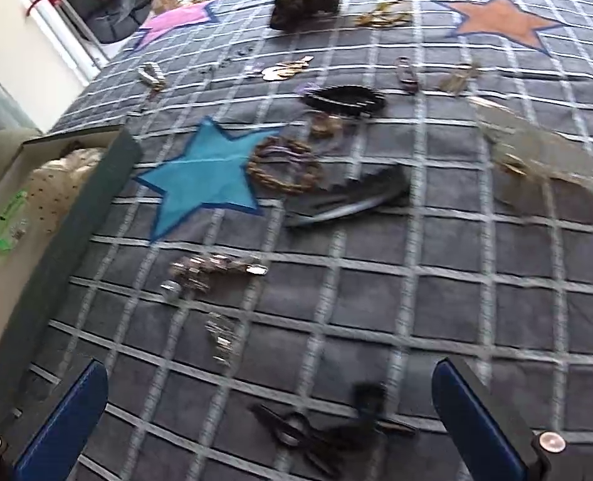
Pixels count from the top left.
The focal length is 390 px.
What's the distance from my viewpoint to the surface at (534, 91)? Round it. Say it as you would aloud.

twenty-five centimetres

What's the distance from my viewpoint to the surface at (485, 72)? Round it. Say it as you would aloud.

twenty-seven centimetres

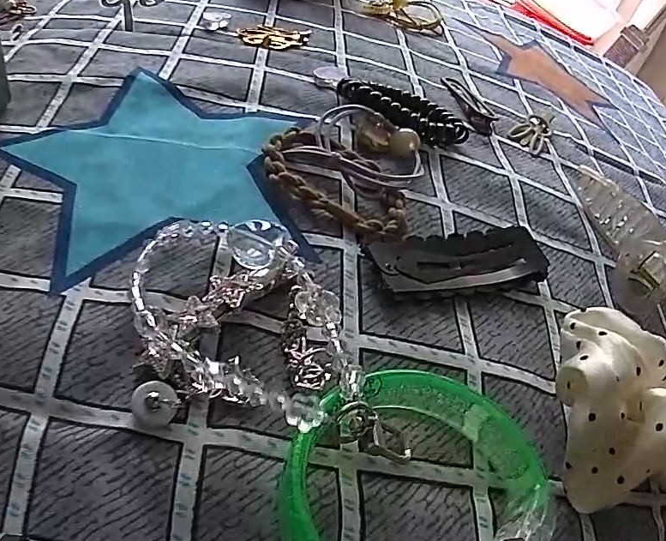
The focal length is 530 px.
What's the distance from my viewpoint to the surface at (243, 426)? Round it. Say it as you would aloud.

fourteen centimetres

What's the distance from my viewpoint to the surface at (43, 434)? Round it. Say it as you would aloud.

twelve centimetres

